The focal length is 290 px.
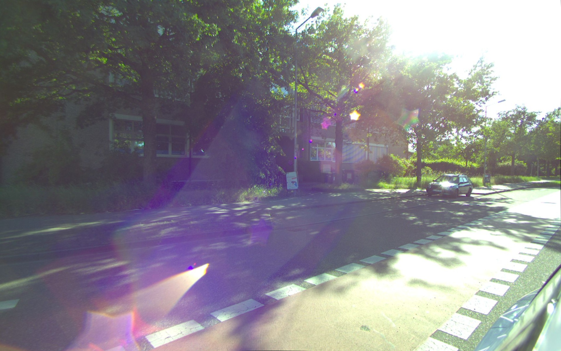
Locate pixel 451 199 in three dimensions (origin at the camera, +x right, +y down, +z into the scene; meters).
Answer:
(9.76, 1.46, 16.23)

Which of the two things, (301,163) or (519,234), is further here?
(301,163)

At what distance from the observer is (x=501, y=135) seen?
41.7 meters

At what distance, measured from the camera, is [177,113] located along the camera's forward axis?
17507mm

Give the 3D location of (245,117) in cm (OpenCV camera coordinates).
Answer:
(-159, -269, 1477)

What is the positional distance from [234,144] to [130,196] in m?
6.23

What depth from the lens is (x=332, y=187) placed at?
17.8 m

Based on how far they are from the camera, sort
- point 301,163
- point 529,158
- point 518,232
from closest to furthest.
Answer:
point 518,232 < point 301,163 < point 529,158

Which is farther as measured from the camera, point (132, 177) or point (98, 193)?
point (132, 177)

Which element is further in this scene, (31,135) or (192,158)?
(192,158)

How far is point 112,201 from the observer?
9.55 metres

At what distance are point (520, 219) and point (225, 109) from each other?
13.1 m

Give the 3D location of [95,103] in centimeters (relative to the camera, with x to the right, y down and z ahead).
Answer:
(-909, -334, 1457)

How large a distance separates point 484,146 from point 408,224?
101 feet

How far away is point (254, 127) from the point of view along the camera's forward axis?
15.1 m

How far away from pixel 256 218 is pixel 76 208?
17.7 feet

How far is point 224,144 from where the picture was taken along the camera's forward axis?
46.6 ft

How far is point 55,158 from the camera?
10416mm

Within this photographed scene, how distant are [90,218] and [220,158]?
23.9ft

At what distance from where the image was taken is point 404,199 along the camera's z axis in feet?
50.4

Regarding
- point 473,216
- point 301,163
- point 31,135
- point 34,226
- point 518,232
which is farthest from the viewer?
point 301,163

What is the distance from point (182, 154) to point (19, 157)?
8531 mm

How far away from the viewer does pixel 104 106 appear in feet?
55.4
